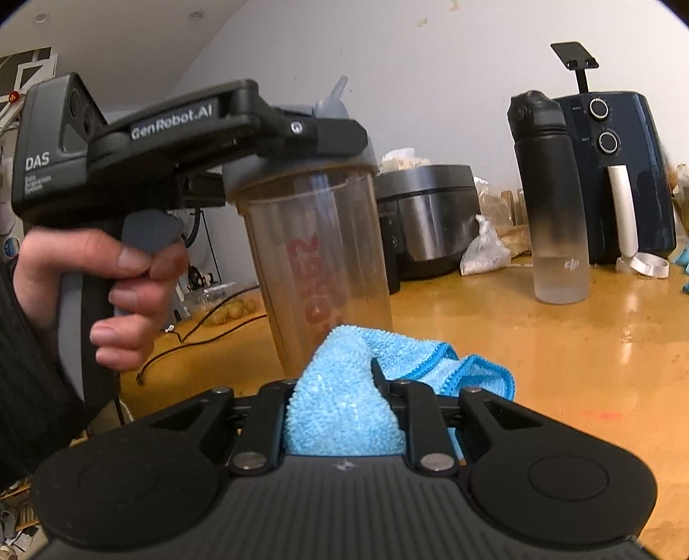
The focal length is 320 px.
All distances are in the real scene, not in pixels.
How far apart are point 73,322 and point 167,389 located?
202 millimetres

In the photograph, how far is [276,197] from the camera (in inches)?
6.28

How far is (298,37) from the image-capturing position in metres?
1.146

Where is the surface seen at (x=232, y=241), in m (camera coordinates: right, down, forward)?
(-0.660, -0.297, 1.846)

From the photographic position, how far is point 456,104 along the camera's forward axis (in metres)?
0.862

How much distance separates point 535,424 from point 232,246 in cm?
195.4

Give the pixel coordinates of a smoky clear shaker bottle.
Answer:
[319, 259]

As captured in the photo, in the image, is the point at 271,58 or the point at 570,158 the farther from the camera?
the point at 271,58

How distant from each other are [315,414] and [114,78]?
2.711 meters

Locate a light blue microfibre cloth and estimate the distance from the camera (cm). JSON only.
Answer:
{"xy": [353, 388], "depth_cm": 9.1}

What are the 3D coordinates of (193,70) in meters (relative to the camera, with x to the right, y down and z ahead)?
(-1.092, -1.621, 1.764)

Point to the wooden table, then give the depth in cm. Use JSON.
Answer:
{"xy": [581, 345], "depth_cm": 21.1}

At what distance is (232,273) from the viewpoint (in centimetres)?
193.6

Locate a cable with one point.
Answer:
(196,343)

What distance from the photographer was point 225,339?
0.461 metres

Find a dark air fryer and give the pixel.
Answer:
[625,172]

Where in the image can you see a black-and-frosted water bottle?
(551, 198)

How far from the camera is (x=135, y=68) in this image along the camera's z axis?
4.988 feet

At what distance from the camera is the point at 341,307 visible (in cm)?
17.6

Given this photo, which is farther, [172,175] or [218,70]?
[218,70]

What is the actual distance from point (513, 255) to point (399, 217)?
0.860 feet

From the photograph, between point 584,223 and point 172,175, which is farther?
point 584,223

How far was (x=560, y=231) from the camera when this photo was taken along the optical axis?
28.8 cm
